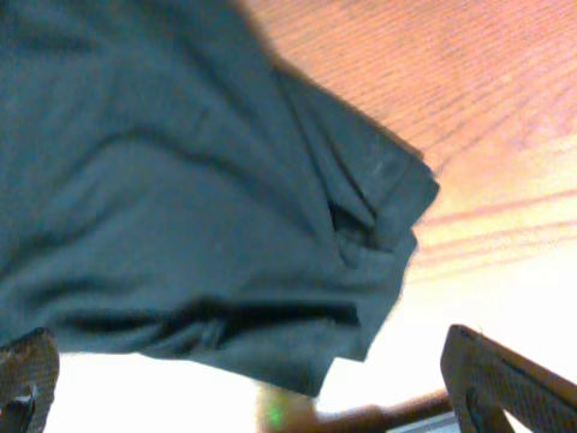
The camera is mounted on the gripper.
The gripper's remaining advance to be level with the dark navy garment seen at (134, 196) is 218 millimetres.
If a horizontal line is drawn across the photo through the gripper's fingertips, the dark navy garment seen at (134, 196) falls above it.
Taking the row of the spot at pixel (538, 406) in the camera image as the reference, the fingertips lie above it.
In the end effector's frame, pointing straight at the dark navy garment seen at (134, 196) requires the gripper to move down.
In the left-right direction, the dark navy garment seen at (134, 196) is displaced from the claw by 92 millimetres left.
